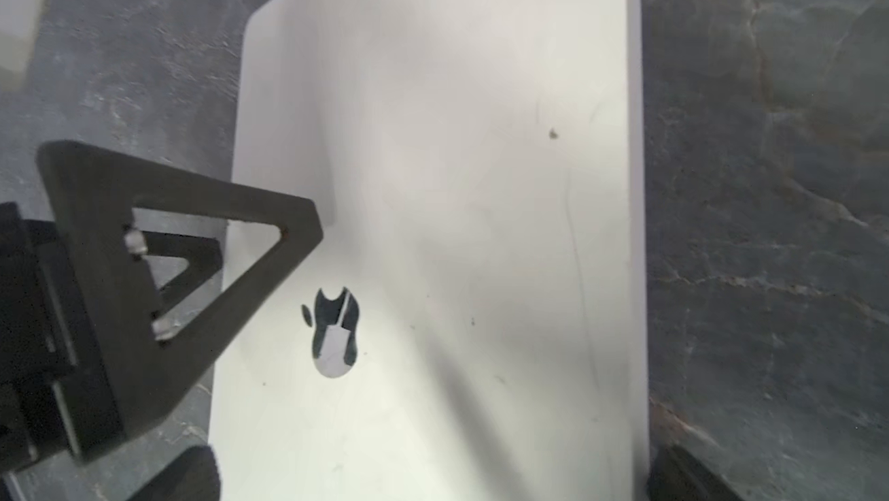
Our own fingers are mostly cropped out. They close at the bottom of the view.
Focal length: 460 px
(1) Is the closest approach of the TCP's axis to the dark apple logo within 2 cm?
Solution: No.
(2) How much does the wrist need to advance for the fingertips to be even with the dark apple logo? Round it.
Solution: 8 cm.
